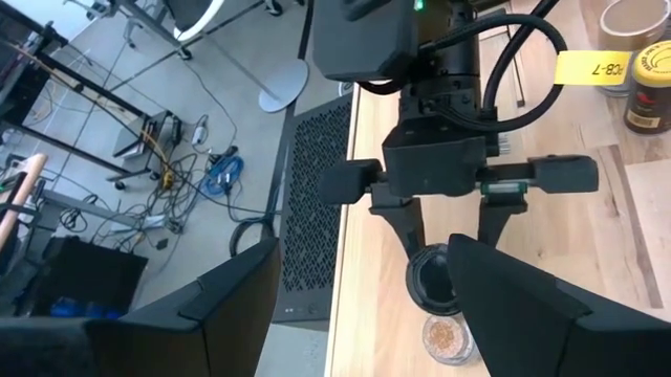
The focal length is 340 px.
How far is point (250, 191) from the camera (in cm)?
190.5
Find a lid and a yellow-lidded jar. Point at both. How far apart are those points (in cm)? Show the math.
Lid: pixel (653, 59), depth ≈ 33.7 cm
Yellow-lidded jar: pixel (648, 105), depth ≈ 36.7 cm
Offset in the image plane ≈ 4.5 cm
Depth offset = 36.7 − 33.7 = 3.0 cm
Distance = √(offset in the image plane² + depth offset²) = √(4.5² + 3.0²) = 5.4 cm
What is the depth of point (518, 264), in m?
0.083
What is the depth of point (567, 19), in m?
0.524
